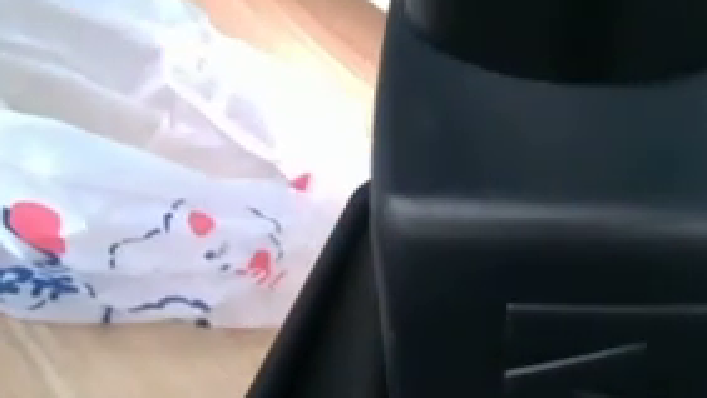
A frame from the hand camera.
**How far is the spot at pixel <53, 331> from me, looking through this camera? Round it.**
35 cm.

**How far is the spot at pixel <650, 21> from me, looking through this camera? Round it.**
6 cm.

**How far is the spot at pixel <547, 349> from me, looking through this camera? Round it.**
6 cm.

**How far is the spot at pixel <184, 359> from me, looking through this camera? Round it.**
37 cm.

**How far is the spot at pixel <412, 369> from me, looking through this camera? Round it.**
7 cm.

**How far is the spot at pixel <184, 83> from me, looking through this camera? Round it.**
52 cm.

